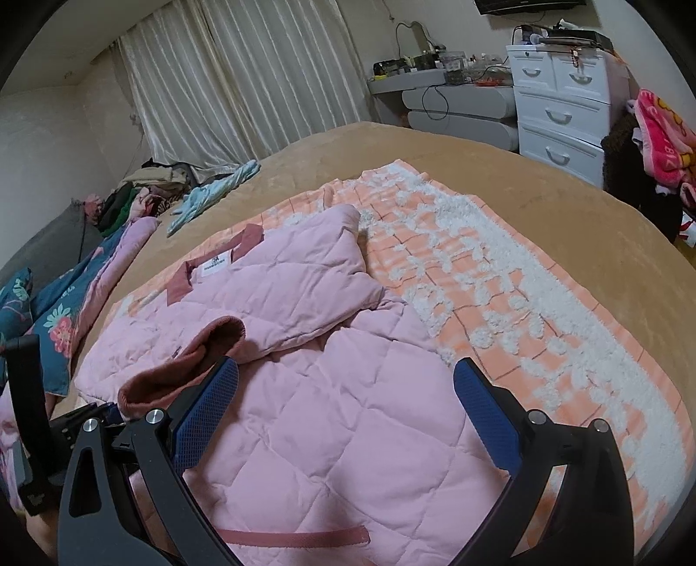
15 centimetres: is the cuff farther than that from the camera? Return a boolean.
True

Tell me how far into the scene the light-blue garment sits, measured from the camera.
~100 centimetres.

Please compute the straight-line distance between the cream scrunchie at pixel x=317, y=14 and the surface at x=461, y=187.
I can't tell, because I don't see any cream scrunchie.

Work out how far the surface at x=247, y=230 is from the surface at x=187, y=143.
~245 centimetres.

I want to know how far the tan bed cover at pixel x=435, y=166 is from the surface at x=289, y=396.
~54 centimetres.

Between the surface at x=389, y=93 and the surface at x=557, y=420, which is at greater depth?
The surface at x=389, y=93.

